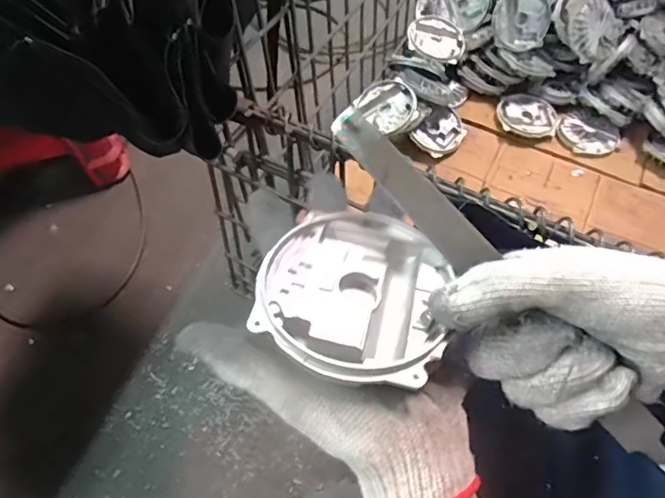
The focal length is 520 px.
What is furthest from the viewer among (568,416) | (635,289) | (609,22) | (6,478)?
(609,22)

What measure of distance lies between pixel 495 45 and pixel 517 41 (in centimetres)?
4.1

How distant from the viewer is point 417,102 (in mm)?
922

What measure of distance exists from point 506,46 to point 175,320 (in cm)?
79.7

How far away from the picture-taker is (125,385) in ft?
2.853

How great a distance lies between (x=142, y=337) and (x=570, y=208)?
0.772 metres

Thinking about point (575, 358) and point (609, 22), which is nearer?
point (575, 358)

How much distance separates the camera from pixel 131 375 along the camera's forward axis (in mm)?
878

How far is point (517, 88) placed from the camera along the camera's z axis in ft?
3.263

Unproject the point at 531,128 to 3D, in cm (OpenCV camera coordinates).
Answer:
(36.7, -22.3, 96.2)

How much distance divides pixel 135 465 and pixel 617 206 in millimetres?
894

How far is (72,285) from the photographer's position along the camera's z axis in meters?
0.990

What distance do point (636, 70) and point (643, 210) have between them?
10.87 inches

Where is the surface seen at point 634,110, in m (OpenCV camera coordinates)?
(0.530, -0.243, 0.915)

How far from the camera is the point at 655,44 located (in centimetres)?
101.0

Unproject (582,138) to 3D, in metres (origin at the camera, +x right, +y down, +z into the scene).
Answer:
(0.448, -0.198, 0.935)

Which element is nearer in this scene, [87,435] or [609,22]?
[87,435]

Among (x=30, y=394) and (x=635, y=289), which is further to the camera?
(x=30, y=394)

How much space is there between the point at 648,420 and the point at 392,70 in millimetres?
836

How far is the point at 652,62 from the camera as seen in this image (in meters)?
0.970

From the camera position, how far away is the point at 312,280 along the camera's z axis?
0.290 m

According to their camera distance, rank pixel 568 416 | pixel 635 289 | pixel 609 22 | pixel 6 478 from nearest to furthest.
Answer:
pixel 635 289 < pixel 568 416 < pixel 6 478 < pixel 609 22

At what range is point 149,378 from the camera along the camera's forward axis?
879 millimetres
